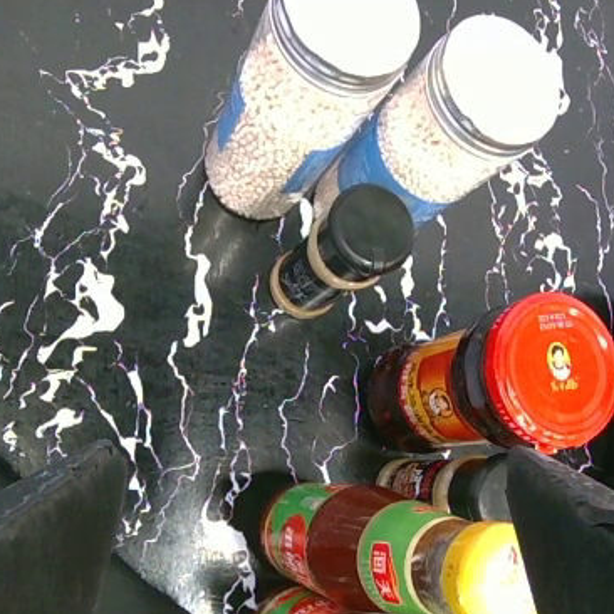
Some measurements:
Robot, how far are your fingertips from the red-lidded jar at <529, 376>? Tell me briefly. Measured at the fingertips, my distance to the red-lidded jar at <529, 376> is 14.5 centimetres.
